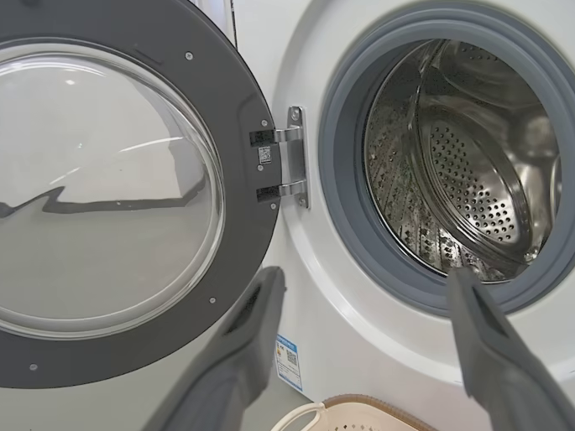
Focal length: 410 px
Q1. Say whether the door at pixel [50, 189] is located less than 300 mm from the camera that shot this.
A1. No

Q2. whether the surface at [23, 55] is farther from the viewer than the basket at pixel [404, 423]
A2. No

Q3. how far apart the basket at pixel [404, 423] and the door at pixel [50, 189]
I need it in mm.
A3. 491 mm

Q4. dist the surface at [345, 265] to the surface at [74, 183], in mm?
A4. 336 mm

